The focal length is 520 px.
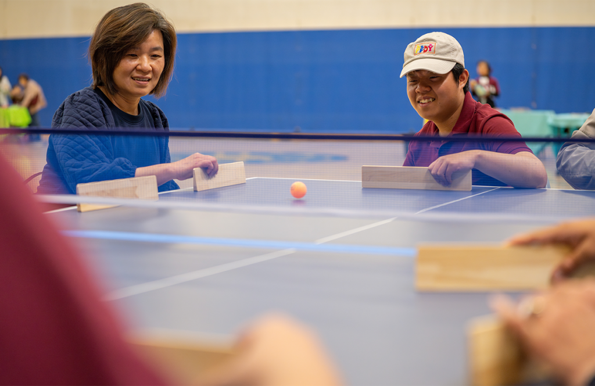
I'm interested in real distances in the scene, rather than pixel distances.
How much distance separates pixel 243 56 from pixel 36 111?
4.53 meters

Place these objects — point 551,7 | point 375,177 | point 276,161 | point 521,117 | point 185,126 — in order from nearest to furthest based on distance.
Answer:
point 375,177 → point 276,161 → point 521,117 → point 551,7 → point 185,126

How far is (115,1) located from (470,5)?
7173 millimetres

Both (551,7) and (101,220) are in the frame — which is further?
(551,7)

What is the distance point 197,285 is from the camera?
3.29ft

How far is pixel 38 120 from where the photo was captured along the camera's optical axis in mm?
11320

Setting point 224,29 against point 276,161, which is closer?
point 276,161

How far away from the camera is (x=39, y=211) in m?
0.21

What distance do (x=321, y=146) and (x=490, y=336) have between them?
1.53 metres

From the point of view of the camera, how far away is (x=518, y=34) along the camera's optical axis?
962cm

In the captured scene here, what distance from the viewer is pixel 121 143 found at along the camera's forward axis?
257 cm

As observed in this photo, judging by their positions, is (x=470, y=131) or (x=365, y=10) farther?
(x=365, y=10)

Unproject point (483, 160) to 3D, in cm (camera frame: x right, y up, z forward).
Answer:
(81, 14, 226)

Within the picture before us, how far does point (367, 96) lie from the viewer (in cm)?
1033

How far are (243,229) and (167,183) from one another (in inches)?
49.8

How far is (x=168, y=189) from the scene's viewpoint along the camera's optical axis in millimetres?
2682

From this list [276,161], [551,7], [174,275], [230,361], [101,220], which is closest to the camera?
[230,361]

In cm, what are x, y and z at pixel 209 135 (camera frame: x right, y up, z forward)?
(-30, 20, 179)

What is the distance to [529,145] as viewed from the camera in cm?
593

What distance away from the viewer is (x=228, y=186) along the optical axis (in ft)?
8.50

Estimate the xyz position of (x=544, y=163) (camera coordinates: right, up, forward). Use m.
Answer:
(1.17, 0.14, 2.46)

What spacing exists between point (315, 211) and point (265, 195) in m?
0.83

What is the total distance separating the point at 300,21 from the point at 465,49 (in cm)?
324
